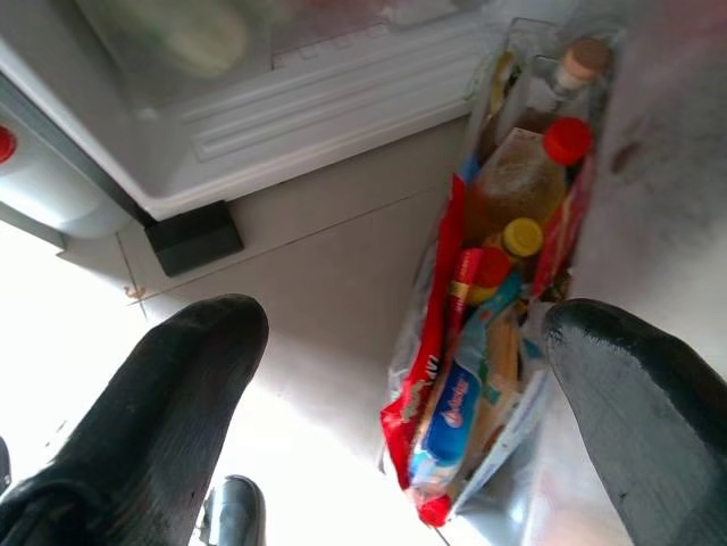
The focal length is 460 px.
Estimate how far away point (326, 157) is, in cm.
64.1
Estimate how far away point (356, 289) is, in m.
0.66
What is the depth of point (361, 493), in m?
0.61
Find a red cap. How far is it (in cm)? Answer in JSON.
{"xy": [566, 139], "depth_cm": 37.4}
